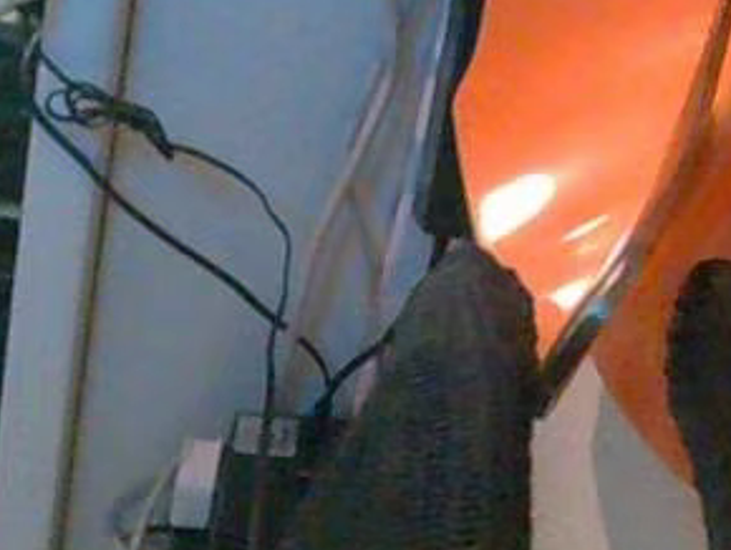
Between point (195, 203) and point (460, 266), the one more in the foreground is point (460, 266).
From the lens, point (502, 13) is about 26.8 cm away.
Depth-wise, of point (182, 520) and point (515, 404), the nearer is point (515, 404).
